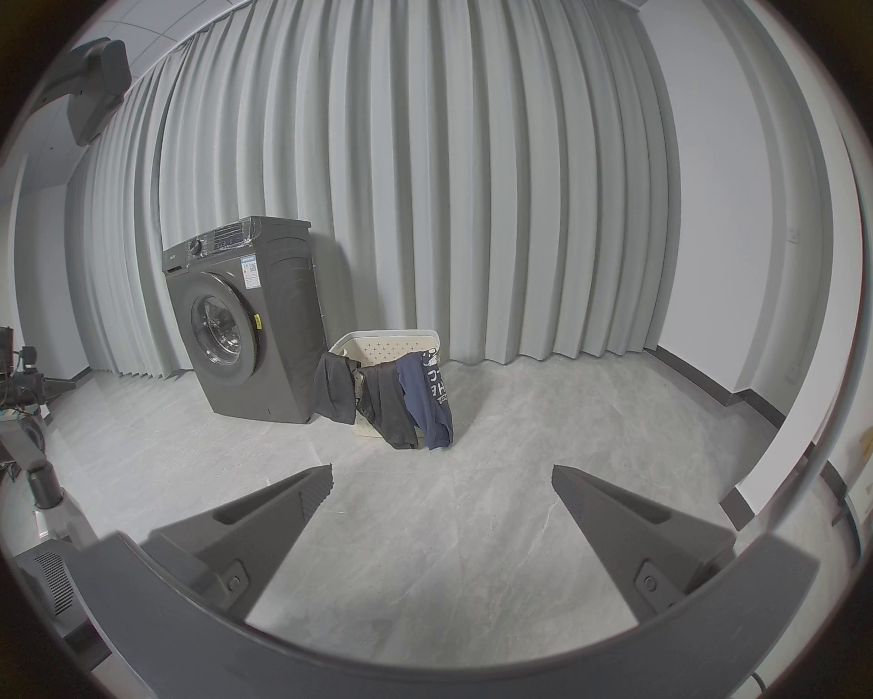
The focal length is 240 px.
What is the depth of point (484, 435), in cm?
86.5
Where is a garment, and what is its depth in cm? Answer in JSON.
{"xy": [425, 399], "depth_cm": 68.5}
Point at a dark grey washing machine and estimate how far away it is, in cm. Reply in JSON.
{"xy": [241, 282], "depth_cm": 65.3}
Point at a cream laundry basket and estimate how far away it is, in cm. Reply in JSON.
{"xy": [371, 348], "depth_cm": 96.4}
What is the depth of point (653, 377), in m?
1.143
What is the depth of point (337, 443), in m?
0.837
